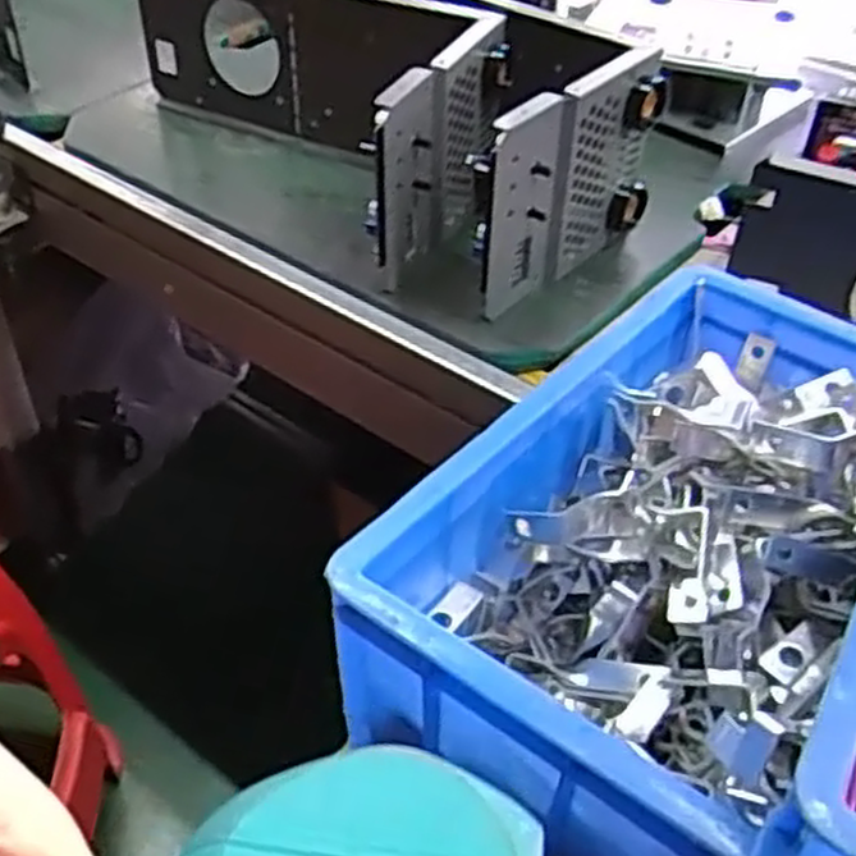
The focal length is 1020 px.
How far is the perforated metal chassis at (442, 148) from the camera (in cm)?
78.9
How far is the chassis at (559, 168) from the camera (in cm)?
75.7
